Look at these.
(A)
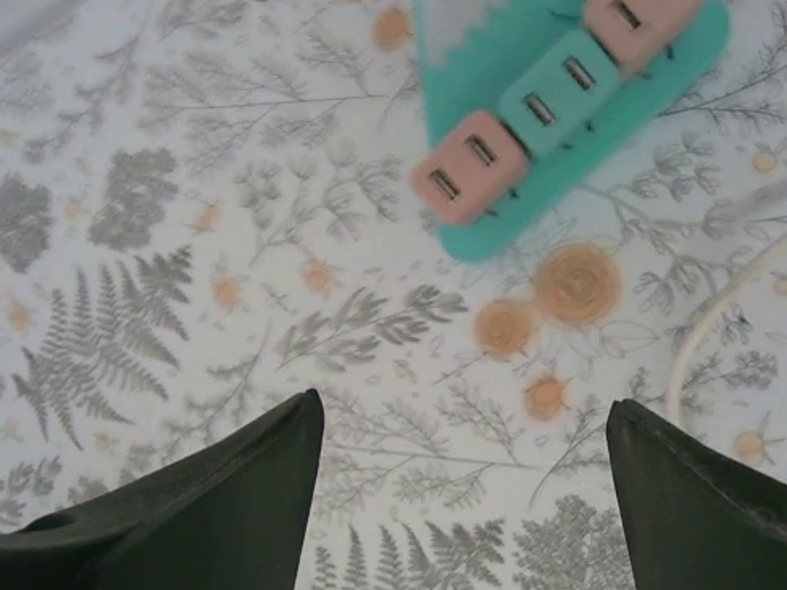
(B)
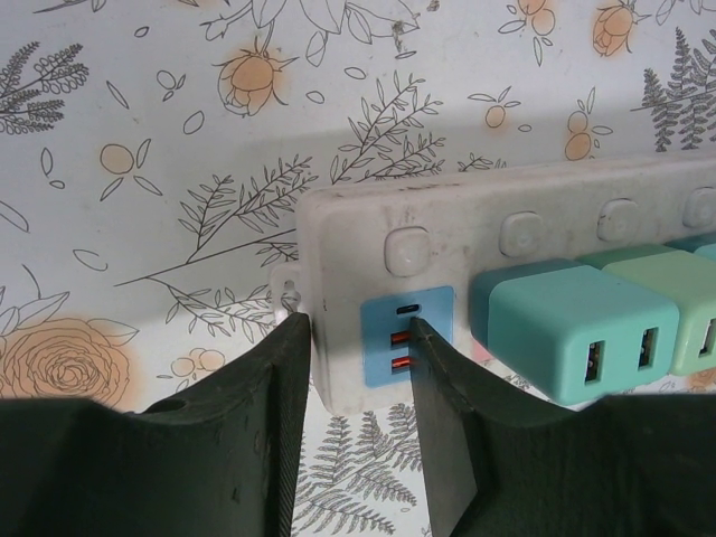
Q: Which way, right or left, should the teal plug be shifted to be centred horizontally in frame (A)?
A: left
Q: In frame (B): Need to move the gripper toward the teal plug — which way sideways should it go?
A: right
